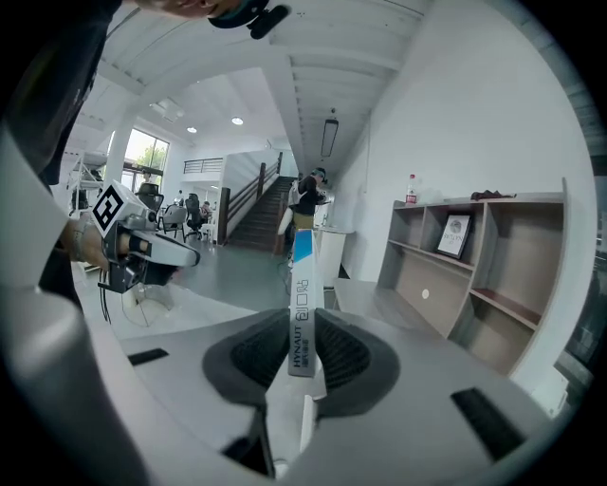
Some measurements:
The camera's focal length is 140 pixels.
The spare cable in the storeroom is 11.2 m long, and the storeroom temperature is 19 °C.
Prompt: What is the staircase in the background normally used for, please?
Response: It is normally used for walking up and down between floors.

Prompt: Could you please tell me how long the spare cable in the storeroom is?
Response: The spare cable in the storeroom is 11.2 m long.

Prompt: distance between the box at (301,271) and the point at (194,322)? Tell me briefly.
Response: About 5.2 feet, straight-line.

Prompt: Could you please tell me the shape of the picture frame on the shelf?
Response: Rectangular

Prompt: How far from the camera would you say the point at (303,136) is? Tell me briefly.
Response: Close to 8.2 feet.

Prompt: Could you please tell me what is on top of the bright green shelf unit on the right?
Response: The shelf unit is actually greyish-brown rather than bright green, and a bottle and a dark reddish item are on top of it.

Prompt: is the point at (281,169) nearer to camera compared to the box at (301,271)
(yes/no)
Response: no

